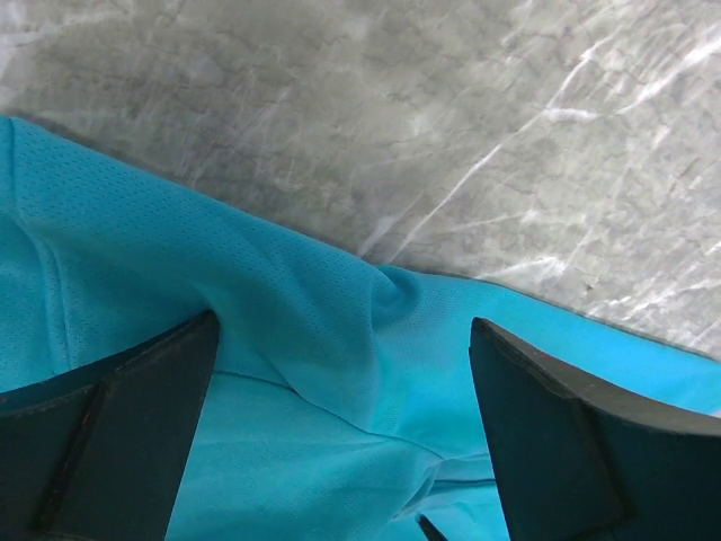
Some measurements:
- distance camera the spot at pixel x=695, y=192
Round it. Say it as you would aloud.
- nine inches
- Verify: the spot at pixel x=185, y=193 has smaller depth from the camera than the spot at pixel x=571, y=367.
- no
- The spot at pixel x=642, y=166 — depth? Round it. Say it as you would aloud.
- eight inches
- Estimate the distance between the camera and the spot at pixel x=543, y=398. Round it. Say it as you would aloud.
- three inches
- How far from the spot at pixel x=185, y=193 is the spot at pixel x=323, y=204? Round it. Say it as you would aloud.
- two inches
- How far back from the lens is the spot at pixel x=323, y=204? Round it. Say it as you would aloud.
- six inches
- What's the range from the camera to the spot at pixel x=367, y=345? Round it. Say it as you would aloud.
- seven inches
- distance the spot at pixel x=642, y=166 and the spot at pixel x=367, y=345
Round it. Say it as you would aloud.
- six inches
